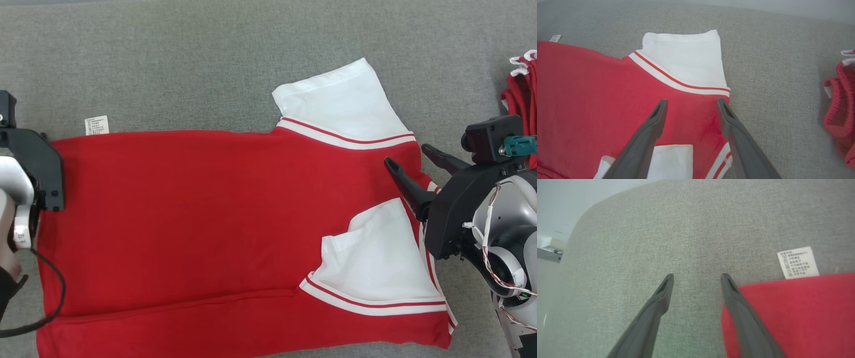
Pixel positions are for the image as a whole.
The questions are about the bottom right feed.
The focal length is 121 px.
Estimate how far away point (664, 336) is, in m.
0.112
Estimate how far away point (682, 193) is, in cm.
14.8
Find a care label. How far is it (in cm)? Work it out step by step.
Location: (798, 261)
Edges: (781, 267), (814, 260)
Apparent size = sqrt((814 - 781)^2 + (267 - 260)^2) = 34 px
Real size ≈ 2.7 cm
Depth = focal length * real size / apparent size = 121 * 2.7 / 34 = 9.6 cm
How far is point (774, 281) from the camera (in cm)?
9.7
